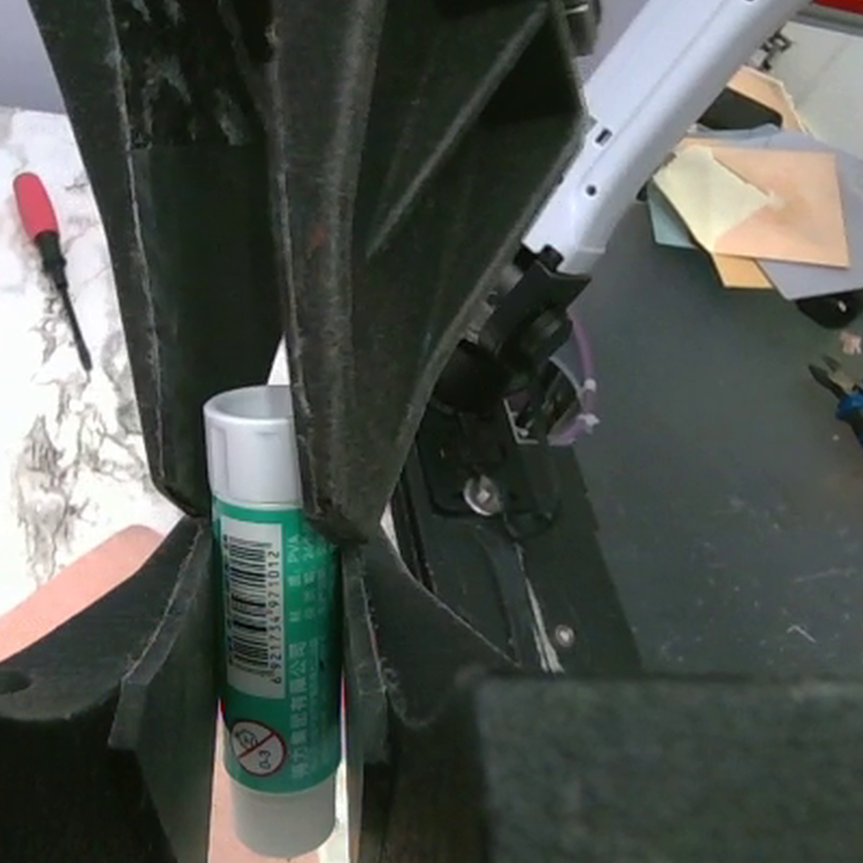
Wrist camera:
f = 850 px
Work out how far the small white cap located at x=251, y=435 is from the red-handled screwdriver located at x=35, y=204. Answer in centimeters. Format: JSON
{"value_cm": 51.7}

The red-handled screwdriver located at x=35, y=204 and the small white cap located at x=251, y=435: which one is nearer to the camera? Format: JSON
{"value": "small white cap"}

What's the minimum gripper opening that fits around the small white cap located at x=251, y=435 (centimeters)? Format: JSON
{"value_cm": 1.2}

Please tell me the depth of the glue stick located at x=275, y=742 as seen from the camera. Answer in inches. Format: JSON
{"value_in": 1.7}

